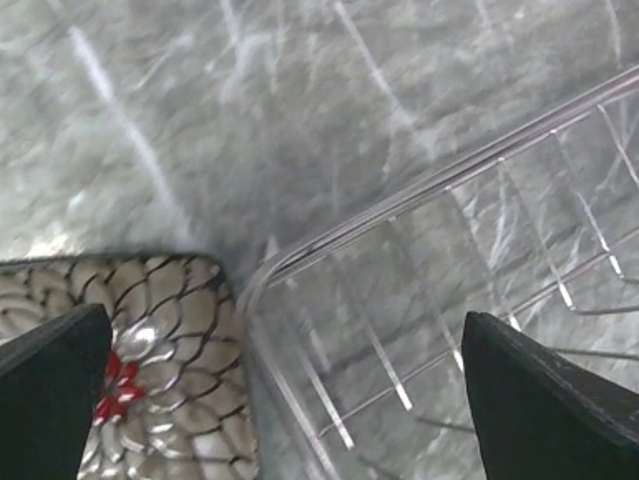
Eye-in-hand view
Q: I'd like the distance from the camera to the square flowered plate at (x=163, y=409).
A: 25.6 cm
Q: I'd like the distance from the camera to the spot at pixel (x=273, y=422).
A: 28.1 cm
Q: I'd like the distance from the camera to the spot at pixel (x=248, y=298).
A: 27.7 cm
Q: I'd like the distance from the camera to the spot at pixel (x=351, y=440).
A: 29.2 cm
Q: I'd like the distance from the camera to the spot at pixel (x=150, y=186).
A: 26.7 cm
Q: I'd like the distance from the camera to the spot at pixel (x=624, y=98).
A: 33.7 cm
